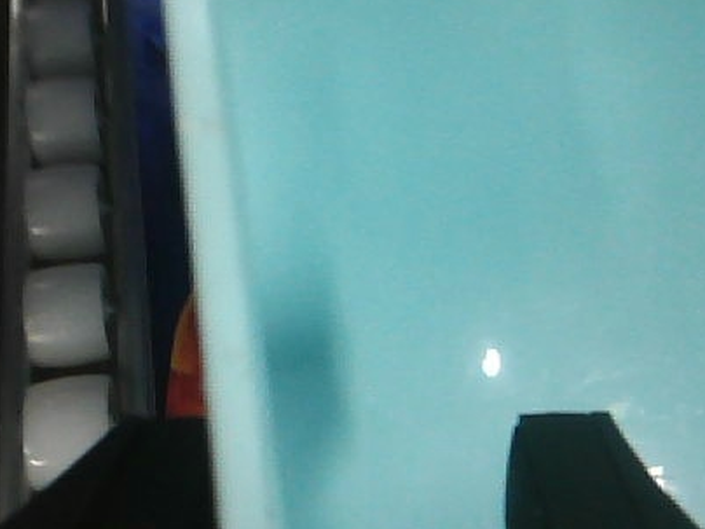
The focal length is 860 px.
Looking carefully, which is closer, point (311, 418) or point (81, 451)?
point (311, 418)

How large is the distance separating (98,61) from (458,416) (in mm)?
190

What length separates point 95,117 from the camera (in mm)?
297

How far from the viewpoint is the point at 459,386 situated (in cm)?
19.5

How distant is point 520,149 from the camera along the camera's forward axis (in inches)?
7.65

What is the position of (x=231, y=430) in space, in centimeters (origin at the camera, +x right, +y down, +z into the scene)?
(-1.2, 1.6, 8.7)

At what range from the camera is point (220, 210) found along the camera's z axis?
10.0cm

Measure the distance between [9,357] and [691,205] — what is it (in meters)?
0.198

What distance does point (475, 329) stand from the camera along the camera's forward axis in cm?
19.4

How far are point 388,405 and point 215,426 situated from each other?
0.112 m

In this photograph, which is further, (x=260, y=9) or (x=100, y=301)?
(x=100, y=301)

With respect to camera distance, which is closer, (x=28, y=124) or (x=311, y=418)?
(x=311, y=418)

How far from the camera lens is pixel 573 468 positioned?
94mm

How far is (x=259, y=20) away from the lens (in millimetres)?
208

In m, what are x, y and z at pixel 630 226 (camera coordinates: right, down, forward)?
(0.063, -0.009, 0.195)

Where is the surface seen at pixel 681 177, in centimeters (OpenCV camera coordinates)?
(7.5, -2.0, 19.7)

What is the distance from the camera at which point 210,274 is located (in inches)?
3.93

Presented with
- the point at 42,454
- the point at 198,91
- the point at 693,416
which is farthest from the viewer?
the point at 42,454

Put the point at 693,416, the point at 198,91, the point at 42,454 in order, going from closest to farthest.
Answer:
1. the point at 198,91
2. the point at 693,416
3. the point at 42,454

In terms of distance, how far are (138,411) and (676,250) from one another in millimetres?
157

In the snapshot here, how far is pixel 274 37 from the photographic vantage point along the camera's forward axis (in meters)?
0.207

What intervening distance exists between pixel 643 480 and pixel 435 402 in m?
0.104

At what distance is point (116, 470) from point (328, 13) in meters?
0.141
